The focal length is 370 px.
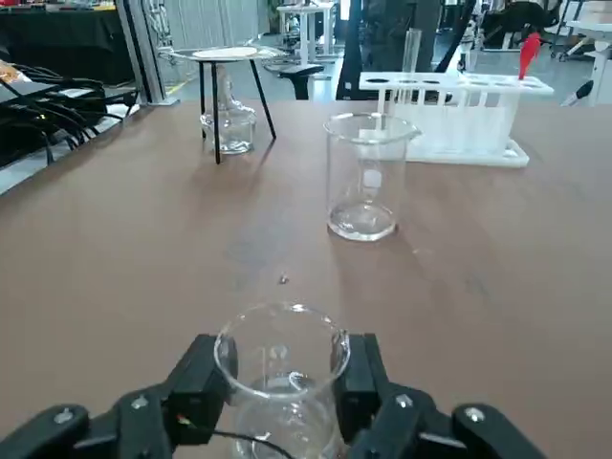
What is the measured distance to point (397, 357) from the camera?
238 millimetres

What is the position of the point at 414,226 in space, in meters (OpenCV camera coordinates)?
(0.104, -0.007, 0.364)

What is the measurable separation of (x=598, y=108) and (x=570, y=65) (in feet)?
16.364

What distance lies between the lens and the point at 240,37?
15.607 feet

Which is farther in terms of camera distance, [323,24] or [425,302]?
[323,24]

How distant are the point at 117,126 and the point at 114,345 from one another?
514 mm

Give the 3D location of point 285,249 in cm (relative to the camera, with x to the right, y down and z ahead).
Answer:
(-2.1, 1.4, 33.6)

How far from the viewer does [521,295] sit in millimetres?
282

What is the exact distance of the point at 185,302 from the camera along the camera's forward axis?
282 mm

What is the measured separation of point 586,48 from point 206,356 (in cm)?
592.9

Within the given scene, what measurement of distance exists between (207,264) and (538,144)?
50.1cm

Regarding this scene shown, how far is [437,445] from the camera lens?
9.1 cm

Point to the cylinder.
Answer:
(282, 335)

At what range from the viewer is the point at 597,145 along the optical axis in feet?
1.736

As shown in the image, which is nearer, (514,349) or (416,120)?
(514,349)

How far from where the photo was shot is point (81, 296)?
28.9 cm

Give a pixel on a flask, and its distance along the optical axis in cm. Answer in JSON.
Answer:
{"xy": [228, 119], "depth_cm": 50.2}

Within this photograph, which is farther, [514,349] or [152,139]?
[152,139]

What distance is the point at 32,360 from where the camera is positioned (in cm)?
24.0
